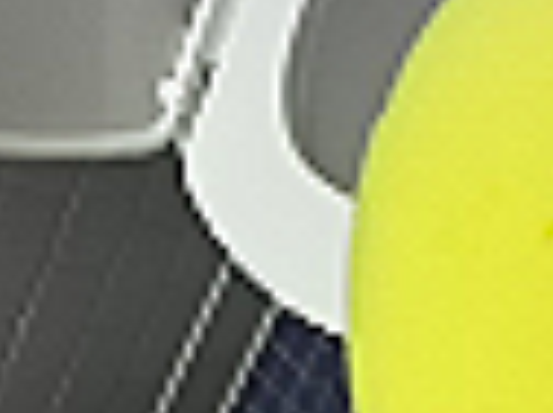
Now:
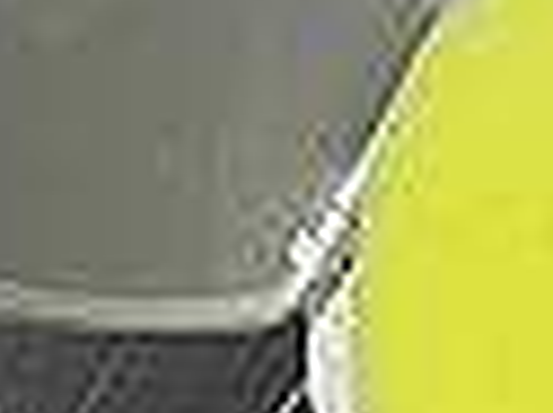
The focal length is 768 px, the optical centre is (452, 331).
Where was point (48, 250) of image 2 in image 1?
out of view
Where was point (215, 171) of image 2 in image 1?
[92, 36]
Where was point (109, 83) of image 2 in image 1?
out of view
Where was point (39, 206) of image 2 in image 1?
out of view
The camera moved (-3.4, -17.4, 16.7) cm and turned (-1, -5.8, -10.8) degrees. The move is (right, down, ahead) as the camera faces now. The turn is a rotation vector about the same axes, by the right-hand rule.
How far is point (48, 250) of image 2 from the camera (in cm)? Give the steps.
Same point in image 1: out of view, so can't triangulate
Estimated depth ≈ 36.3 cm
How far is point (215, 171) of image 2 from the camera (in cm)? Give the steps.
Same point in image 1: (92, 36)
Lens distortion: small
Without the rotation = (92, 36) rotated by (1, 5.8, 10.8) degrees = (240, -22)
Disparity in y = -22 - 171 = -193 px
Pixels from centre = -22 - 331 = -353 px
Depth = (focal length * move down - pixels from centre * move ahead) / disparity = (768 * (-17.4) - (-353) * 16.7) / (-193) = (-13363.2 - (-5895.1)) / (-193) = -7468.1 / (-193) = 38.7 cm
